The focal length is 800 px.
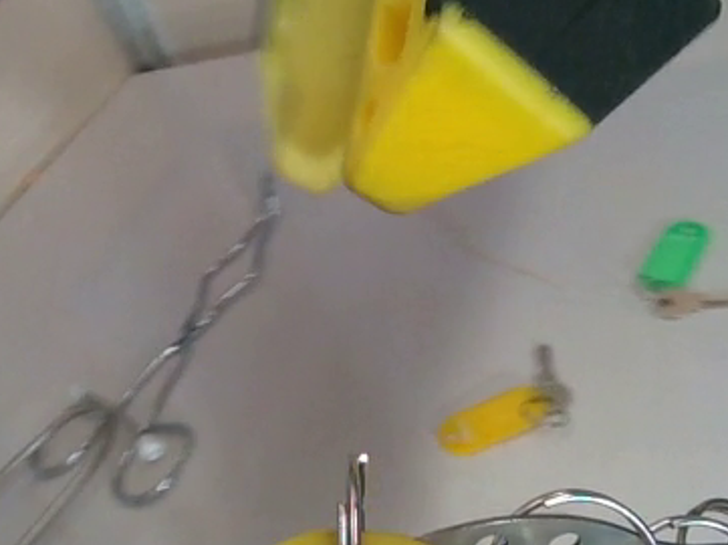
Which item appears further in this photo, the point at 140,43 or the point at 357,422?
the point at 140,43

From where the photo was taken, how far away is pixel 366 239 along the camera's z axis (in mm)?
467

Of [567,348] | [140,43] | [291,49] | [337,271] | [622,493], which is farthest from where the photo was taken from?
[140,43]

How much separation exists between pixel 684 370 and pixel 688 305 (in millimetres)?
36

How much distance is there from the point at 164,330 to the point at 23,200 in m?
0.288

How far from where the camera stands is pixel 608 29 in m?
0.127

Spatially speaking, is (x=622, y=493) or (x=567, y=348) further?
(x=567, y=348)

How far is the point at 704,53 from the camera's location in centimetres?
48.8

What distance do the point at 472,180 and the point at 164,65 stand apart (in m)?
0.800

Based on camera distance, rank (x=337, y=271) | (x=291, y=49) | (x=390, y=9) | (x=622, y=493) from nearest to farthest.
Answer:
(x=390, y=9)
(x=291, y=49)
(x=622, y=493)
(x=337, y=271)

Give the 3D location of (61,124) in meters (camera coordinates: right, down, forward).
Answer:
(-0.301, -0.147, 0.781)

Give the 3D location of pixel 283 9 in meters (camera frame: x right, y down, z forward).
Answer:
(-0.018, -0.058, 0.176)

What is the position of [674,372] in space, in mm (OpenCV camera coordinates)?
(127, 41, 327)

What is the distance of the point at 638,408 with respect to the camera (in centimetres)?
32.1

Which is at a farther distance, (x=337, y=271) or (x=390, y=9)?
(x=337, y=271)

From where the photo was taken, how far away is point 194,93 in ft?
2.357

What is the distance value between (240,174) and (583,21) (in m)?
0.468

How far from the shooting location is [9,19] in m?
0.730

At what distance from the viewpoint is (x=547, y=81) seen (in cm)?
12.5

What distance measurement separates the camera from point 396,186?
0.464 ft

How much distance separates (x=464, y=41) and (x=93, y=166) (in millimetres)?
614

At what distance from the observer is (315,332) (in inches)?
16.60

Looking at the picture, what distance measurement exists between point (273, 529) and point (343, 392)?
0.075 meters
